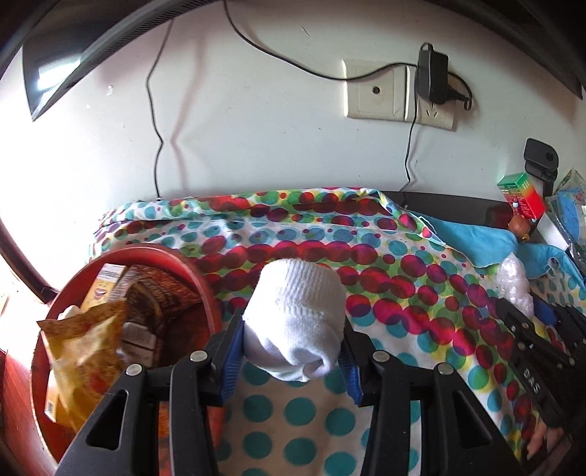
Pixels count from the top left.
Question: Which one is deeper in the image, pixel (325,109) or pixel (321,169)?
a. pixel (321,169)
b. pixel (325,109)
Answer: a.

Question: Answer this for the image: pixel (225,149) closer to the camera than pixel (408,101)?
a. Yes
b. No
Answer: b.

Question: How far off is pixel (295,400) from whoever took this picture?
a. 2 cm
b. 3 cm
c. 7 cm
d. 15 cm
Answer: d.

Question: What is the depth value of pixel (281,274)?
a. 14 cm
b. 36 cm
c. 23 cm
d. 9 cm
Answer: d.

Question: Pixel (281,188) — depth?
a. 9 cm
b. 18 cm
c. 36 cm
Answer: c.

